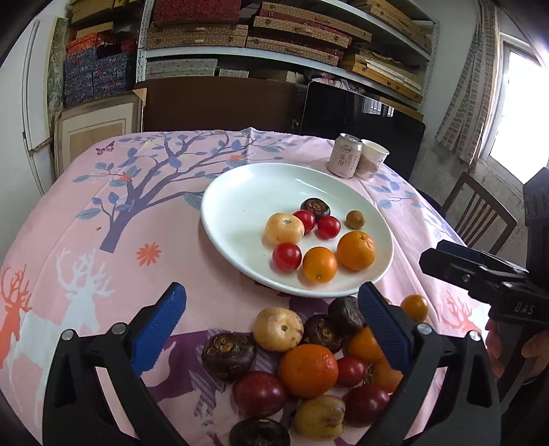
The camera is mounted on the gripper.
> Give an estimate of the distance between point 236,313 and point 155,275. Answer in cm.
9.3 centimetres
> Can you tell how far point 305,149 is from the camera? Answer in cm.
52.8 centimetres
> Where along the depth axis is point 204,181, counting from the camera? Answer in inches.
13.4 inches
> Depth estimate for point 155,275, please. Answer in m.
0.192 metres
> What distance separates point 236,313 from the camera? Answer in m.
0.182 metres
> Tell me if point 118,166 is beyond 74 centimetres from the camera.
nope
